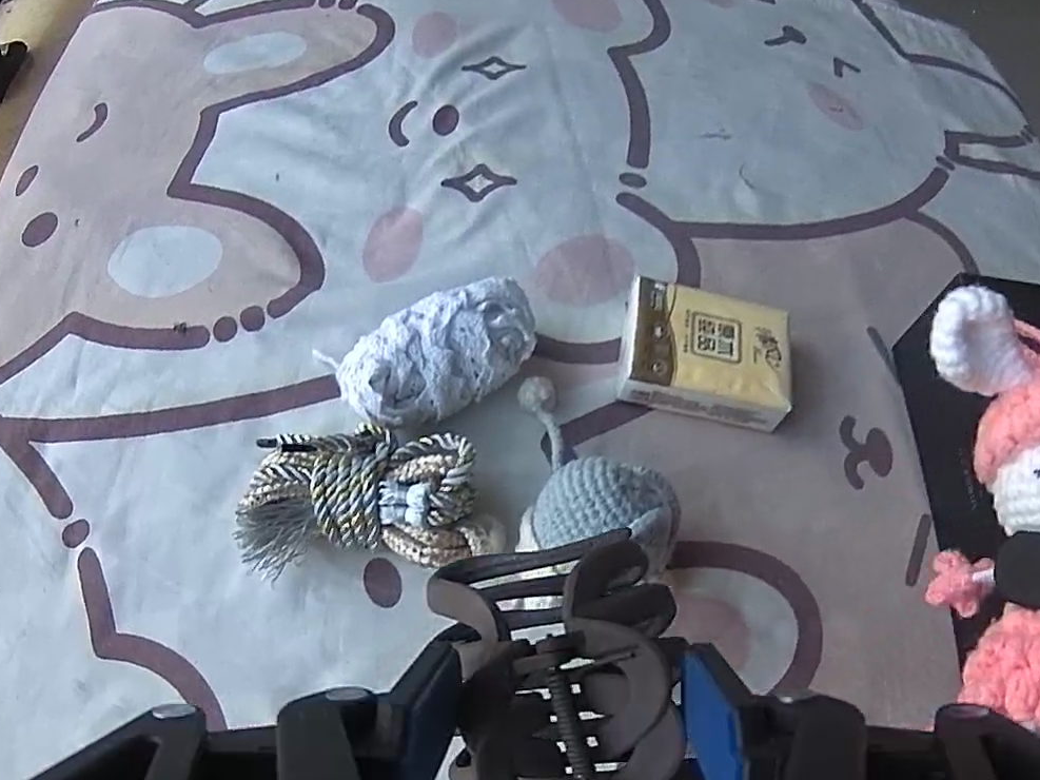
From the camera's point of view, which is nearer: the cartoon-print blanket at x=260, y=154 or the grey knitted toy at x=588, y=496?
The grey knitted toy is closer to the camera.

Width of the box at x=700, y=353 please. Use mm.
Somewhere near 76 millimetres.

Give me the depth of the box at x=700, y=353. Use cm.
Estimated at 33.2 centimetres.

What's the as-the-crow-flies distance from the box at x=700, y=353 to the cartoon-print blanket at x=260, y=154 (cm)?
My estimate is 26.3 centimetres.

